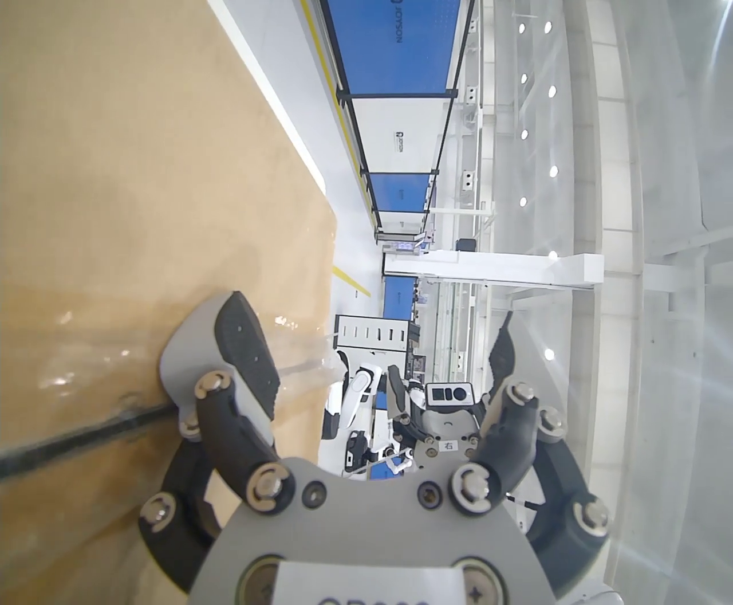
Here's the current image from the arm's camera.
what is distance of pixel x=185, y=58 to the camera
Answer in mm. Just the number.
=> 77
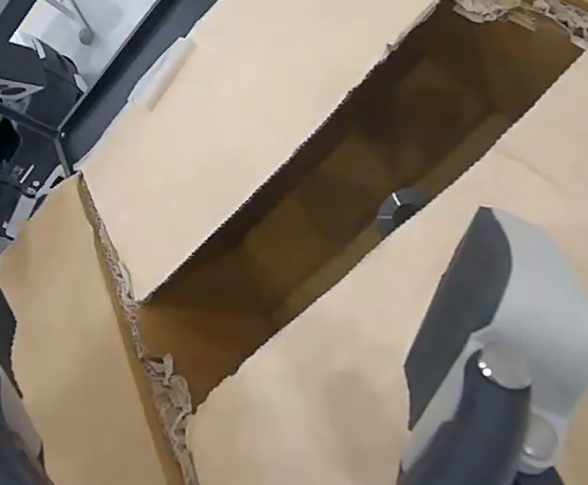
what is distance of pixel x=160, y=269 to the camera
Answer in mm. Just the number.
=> 251
